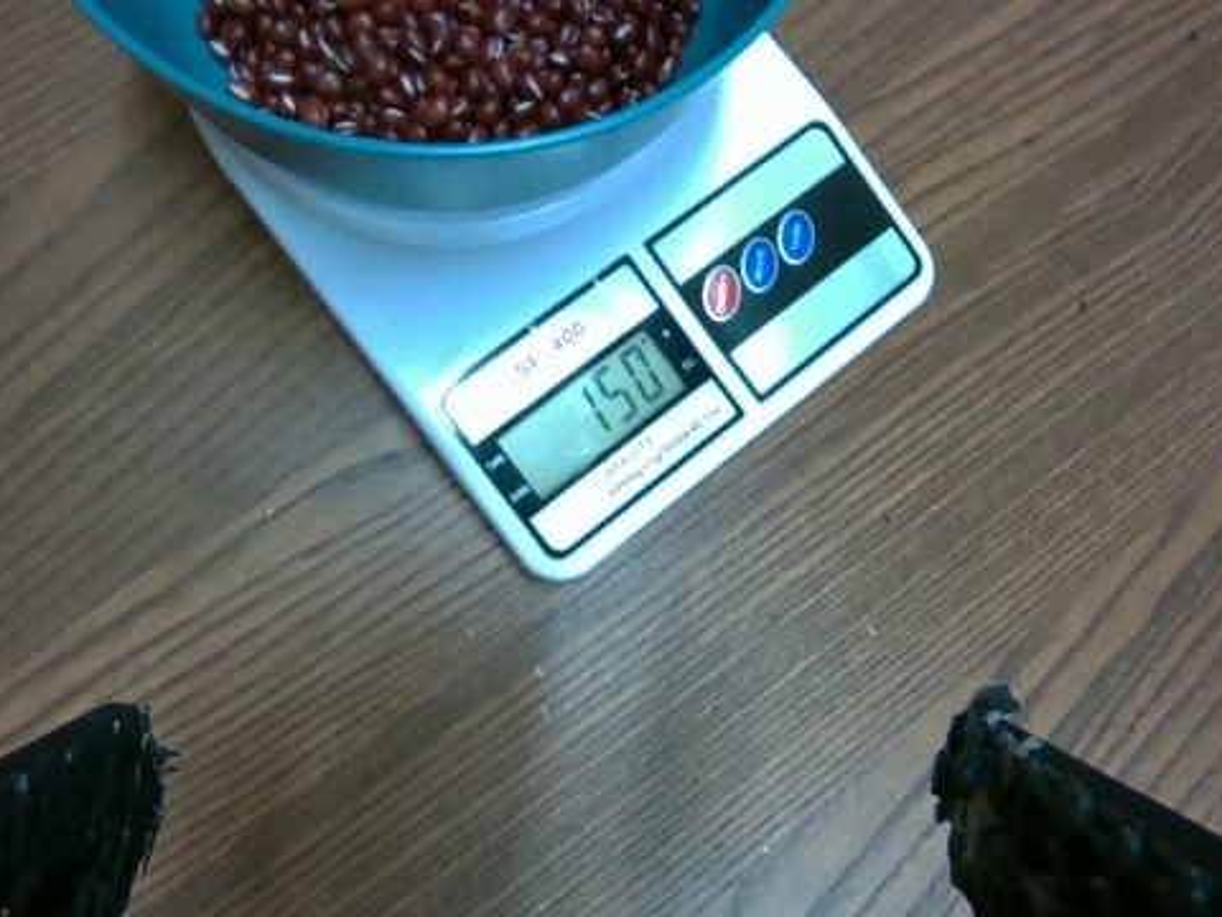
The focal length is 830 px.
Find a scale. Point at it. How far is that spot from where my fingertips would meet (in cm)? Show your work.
Where the fingertips would meet: pixel (556, 754), depth ≈ 9.5 cm
Scale: pixel (602, 327), depth ≈ 22.8 cm
Ahead = object depth − fingertip depth = 22.8 − 9.5 = 13.3 cm
Right of the fingertips ≈ 1.1 cm
Down from the fingertips ≈ -7.0 cm
Total distance = √(ahead² + right² + down²) = √(13.3² + 1.1² + (-7.0)²) = 15.1 cm
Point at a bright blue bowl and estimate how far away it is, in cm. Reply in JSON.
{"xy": [434, 177], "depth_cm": 15.8}
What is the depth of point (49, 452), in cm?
22.7
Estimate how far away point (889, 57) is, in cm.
27.2
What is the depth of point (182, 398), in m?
0.23
